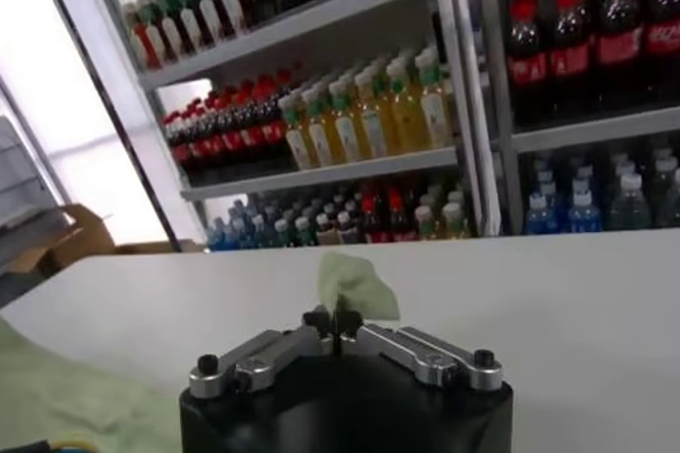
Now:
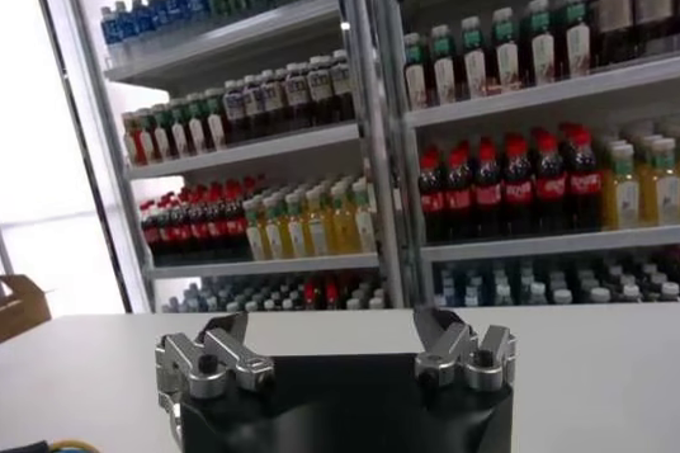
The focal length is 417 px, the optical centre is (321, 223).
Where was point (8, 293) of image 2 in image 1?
[71, 222]
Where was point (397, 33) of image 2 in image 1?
out of view
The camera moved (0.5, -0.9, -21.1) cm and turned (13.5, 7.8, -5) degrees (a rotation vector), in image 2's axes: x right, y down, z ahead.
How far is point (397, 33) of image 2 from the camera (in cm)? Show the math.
In image 1: out of view, so can't triangulate
Depth ≈ 96.5 cm
